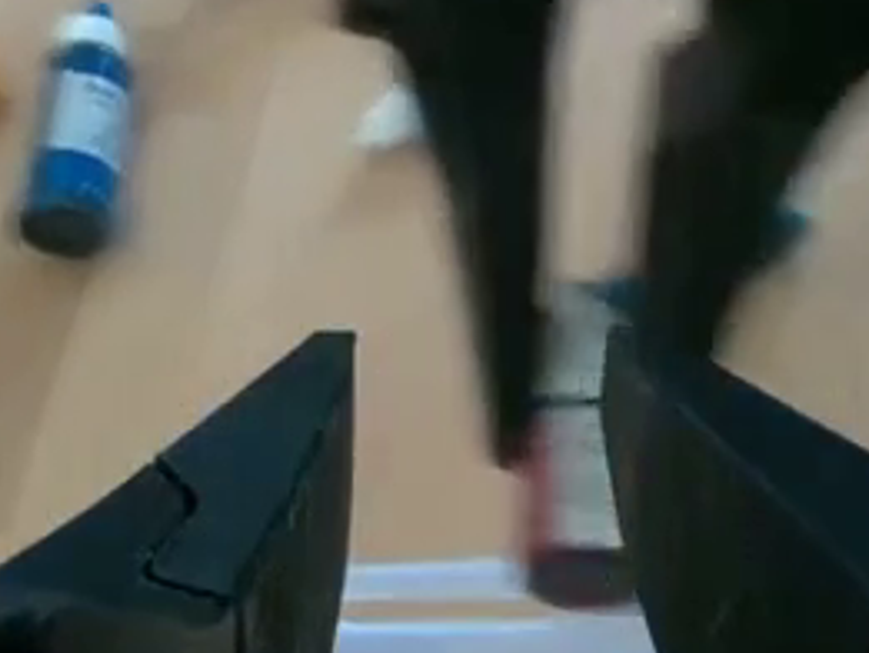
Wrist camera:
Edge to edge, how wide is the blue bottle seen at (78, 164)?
approximately 3.2 cm
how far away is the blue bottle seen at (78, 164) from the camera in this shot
approximately 37.7 cm
